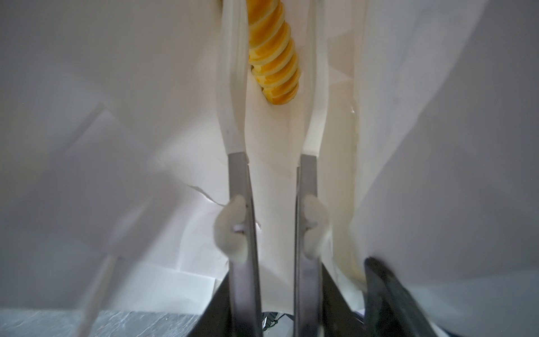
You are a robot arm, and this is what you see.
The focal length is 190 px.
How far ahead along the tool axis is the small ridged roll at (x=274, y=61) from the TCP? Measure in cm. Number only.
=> 16.2
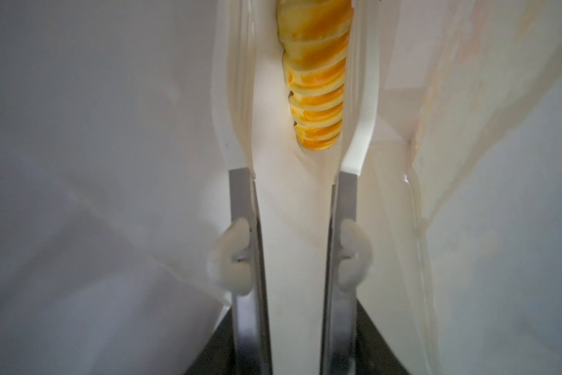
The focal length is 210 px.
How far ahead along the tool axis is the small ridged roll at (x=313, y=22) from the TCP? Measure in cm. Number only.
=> 10.8
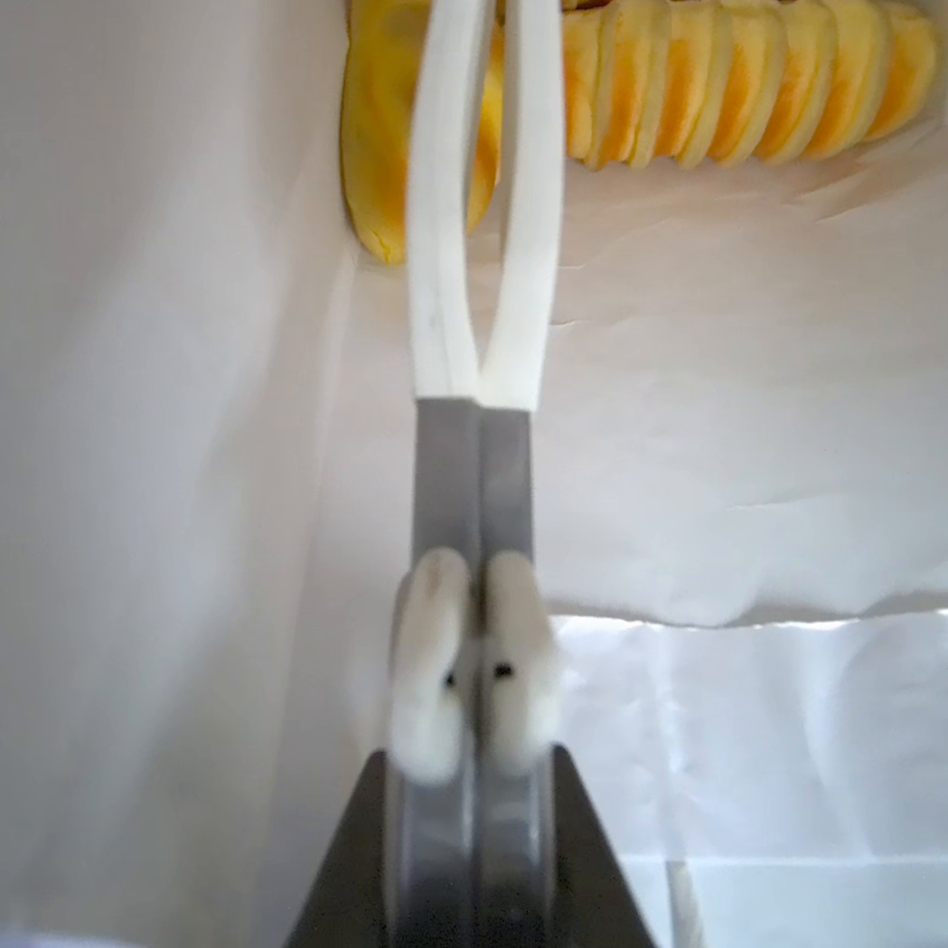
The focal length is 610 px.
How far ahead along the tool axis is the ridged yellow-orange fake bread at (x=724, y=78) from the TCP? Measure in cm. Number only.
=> 21.7
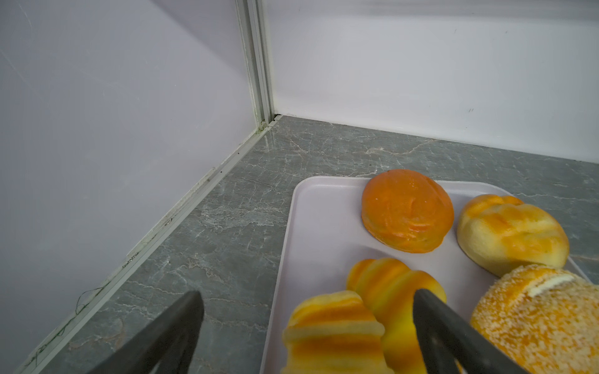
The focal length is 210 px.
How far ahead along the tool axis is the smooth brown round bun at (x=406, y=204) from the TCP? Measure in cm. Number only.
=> 11.2
